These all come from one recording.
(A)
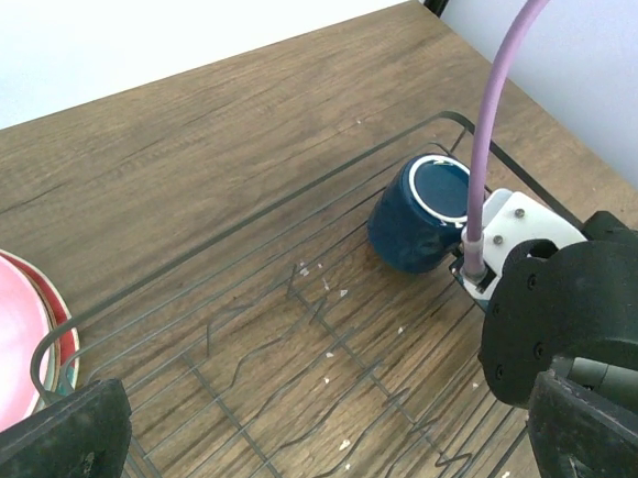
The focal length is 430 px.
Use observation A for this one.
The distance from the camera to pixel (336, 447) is 347 mm.
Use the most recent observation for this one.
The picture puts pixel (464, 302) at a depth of 449 mm.
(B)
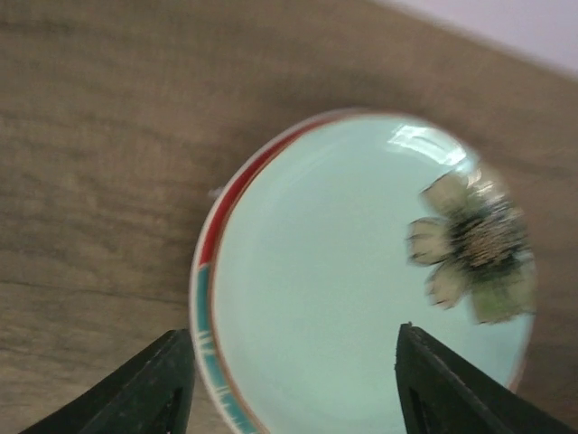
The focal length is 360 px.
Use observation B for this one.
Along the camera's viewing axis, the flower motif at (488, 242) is 224 mm out.
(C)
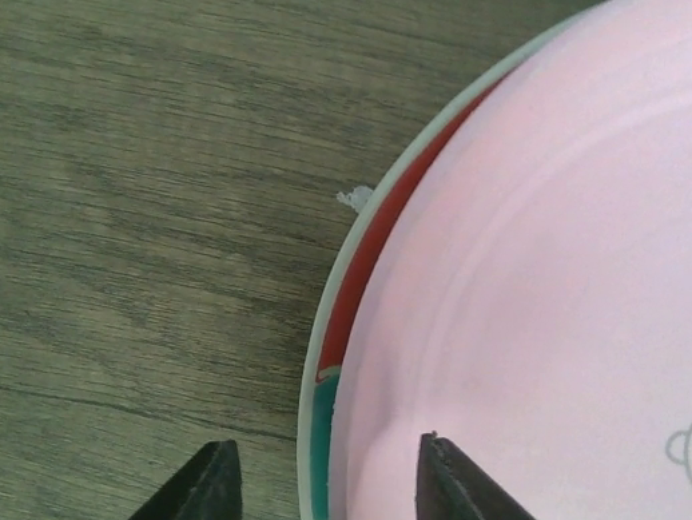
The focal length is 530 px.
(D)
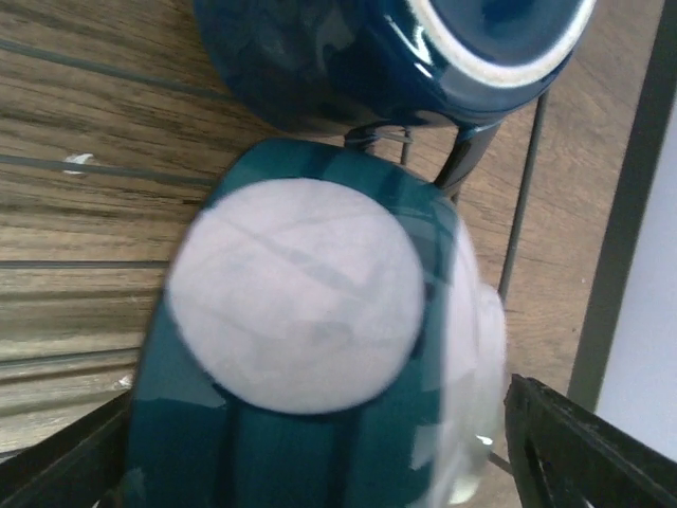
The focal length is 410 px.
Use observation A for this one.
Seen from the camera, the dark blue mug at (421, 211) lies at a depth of 341 mm.
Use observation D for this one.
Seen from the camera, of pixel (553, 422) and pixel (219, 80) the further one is pixel (219, 80).
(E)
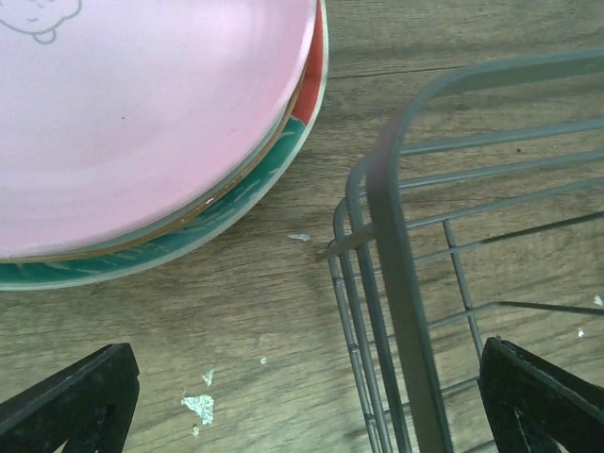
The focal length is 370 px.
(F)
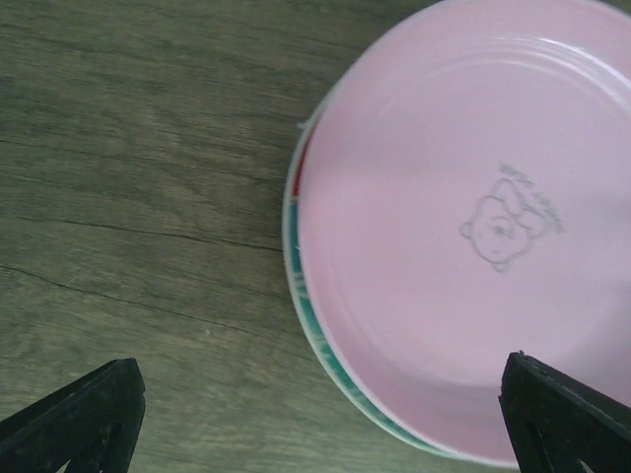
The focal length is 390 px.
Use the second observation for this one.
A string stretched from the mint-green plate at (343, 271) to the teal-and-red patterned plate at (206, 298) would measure 78 mm.
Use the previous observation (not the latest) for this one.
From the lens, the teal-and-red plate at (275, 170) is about 148 mm away.
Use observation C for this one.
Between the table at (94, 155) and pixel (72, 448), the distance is 78 mm.
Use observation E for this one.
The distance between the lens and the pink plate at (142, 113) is 138 mm.
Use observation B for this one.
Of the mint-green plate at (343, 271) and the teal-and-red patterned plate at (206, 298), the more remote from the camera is the mint-green plate.
